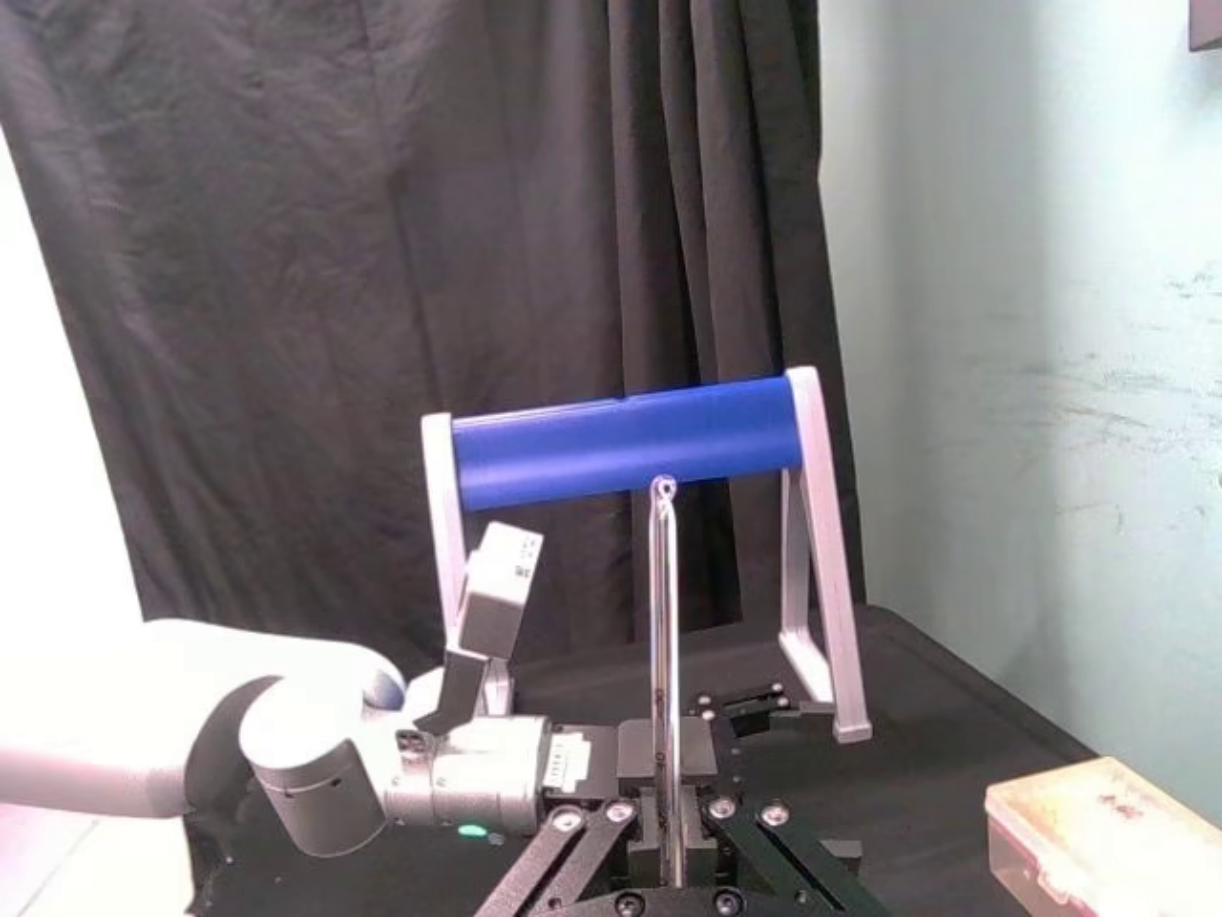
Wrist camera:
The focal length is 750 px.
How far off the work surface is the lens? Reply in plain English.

It's 35.1 cm up.

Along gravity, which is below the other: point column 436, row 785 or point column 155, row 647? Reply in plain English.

It's point column 436, row 785.

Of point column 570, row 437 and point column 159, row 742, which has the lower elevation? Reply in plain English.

Point column 159, row 742 is lower.

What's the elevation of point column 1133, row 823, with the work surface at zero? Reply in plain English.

Its height is 5.5 cm.

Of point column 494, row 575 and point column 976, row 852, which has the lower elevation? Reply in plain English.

Point column 976, row 852 is lower.

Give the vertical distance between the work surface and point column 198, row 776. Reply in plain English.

Its height is 13.9 cm.

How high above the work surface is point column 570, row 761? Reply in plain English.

Its height is 12.7 cm.

